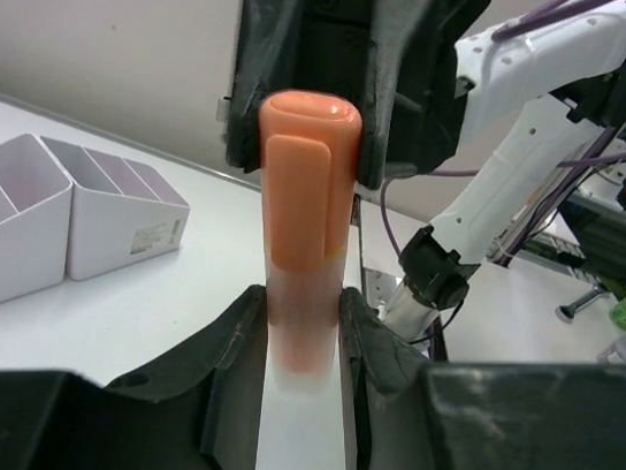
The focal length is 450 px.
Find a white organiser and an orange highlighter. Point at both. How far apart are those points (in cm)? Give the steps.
White organiser: at (6, 263), depth ≈ 41.5 cm
Orange highlighter: at (310, 130), depth ≈ 10.2 cm
Offset in the image plane ≈ 29.3 cm
Depth offset = 41.5 - 10.2 = 31.3 cm
Total distance = √(offset in the image plane² + depth offset²) = √(29.3² + 31.3²) = 42.9 cm
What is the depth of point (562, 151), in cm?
44.0
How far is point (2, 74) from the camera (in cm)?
74.0
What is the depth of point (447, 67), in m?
0.268
